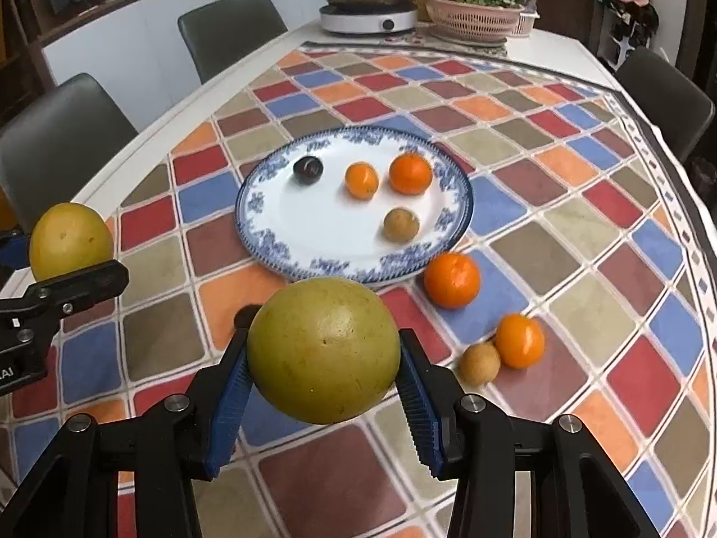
To swap the places of the green fruit at (323, 342) and the yellow fruit at (70, 238), which way in the image must the green fruit at (323, 342) move, right or left?

left

To drag a cursor across this photo from the green fruit at (323, 342) to the yellow fruit at (70, 238), which way would you move the mouse, left or right?

left

